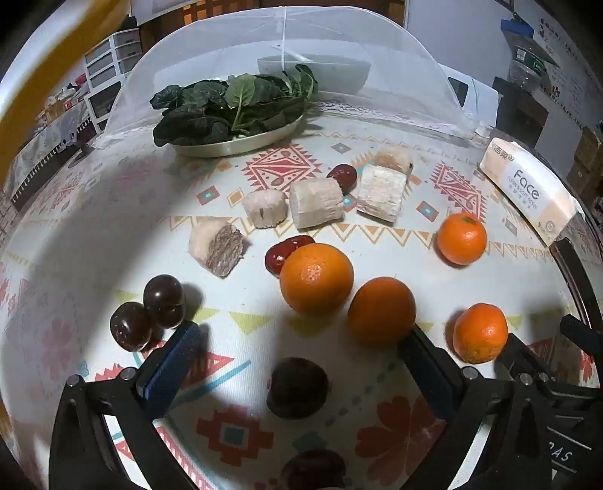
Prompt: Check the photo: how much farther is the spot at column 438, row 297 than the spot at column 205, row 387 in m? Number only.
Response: 0.028

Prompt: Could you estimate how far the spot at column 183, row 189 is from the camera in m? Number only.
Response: 0.183

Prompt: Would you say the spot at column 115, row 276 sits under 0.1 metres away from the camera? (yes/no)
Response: No.

